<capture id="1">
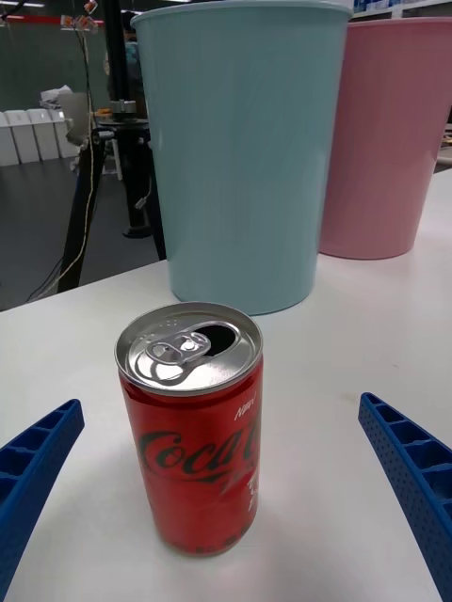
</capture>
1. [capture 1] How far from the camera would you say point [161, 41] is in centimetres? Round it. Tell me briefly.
The depth is 23 cm.
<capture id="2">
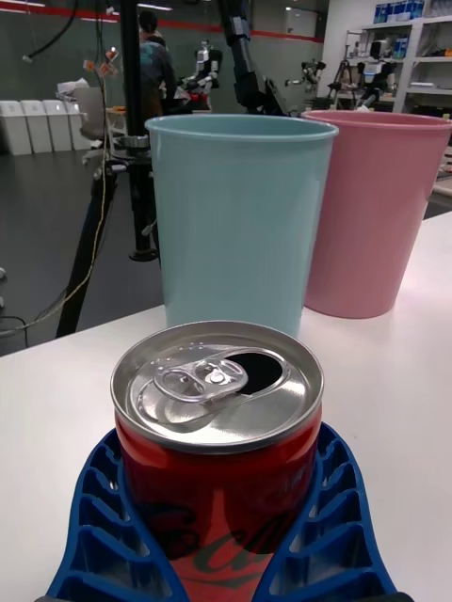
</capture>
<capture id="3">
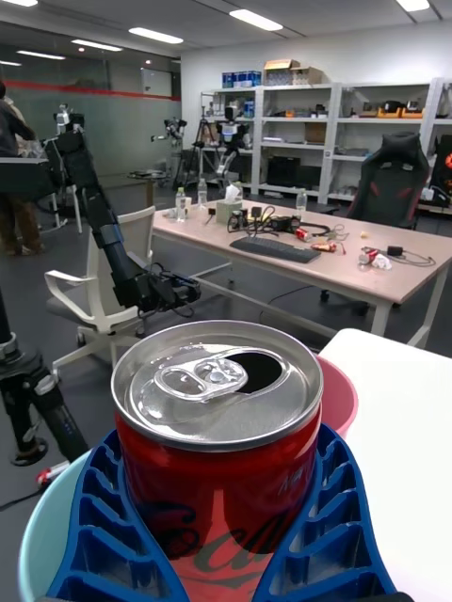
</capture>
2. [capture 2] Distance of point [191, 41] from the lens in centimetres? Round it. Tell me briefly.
About 632 cm from the camera.
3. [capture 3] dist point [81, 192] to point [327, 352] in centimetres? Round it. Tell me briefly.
I get 61 cm.
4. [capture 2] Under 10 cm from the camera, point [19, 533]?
no
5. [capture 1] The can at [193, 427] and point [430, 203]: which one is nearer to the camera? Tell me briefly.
That's the can at [193, 427].
